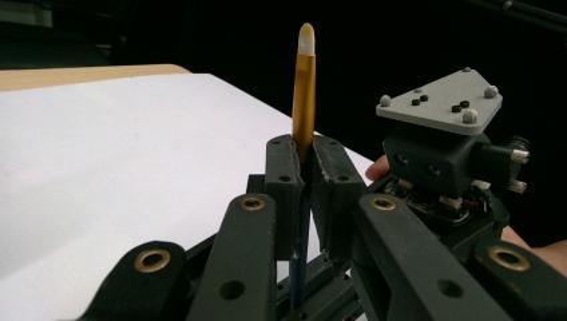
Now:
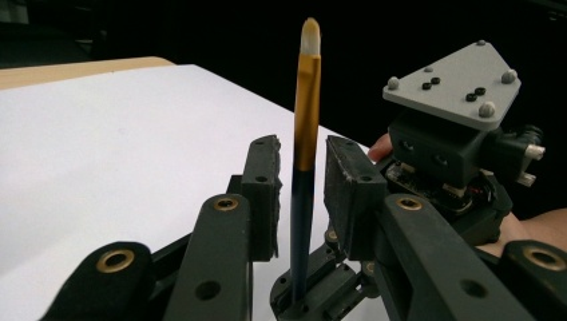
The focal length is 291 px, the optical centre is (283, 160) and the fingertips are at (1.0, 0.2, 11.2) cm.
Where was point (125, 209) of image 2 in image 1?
[135, 211]
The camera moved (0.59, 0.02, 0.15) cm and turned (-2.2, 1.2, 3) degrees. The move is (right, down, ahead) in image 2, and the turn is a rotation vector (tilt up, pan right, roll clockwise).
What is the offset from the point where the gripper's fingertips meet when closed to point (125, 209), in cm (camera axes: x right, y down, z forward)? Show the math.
In image 1: (135, 211)
Lens distortion: small
Corrected for the turn = (135, 211) rotated by (2.2, -1.2, -3) degrees = (131, 208)
Shift in x = 131 - 125 = 6 px, too small to triangulate
Estimated depth ≈ 25.8 cm
Right of the camera = (x - centre x) · depth / focal length = (125 - 283) · 25.8 / 291 = -14.0 cm
Down from the camera = (y - centre y) · depth / focal length = (209 - 160) · 25.8 / 291 = 4.3 cm
Offset = (right, down, depth) - fingertips = (-14.0, 4.3, 25.8) - (1.0, 0.2, 11.2) = (-15.0, 4.1, 14.6) cm
Between the fingers? no
